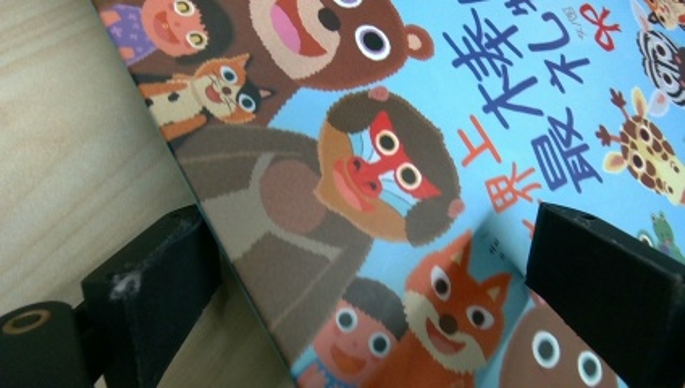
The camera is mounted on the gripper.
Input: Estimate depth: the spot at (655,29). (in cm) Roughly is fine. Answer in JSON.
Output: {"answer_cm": 16}
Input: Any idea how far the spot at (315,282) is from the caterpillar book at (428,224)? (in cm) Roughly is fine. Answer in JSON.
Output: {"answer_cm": null}
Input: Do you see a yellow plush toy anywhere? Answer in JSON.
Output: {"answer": false}
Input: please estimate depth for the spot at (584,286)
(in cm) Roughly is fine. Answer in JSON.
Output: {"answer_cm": 7}
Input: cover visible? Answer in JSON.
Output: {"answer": true}
